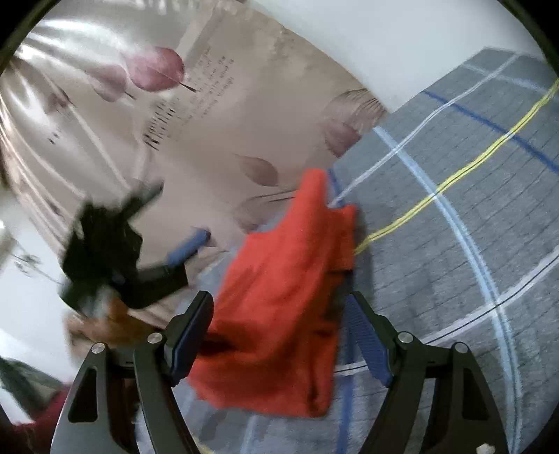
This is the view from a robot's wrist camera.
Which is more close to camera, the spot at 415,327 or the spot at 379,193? The spot at 415,327.
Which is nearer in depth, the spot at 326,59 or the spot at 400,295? The spot at 400,295.
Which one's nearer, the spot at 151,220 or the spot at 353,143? The spot at 353,143.
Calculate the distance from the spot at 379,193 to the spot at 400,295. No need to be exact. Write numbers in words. One hundred twenty-seven millimetres.
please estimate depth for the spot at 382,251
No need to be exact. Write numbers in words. One hundred seventy millimetres.
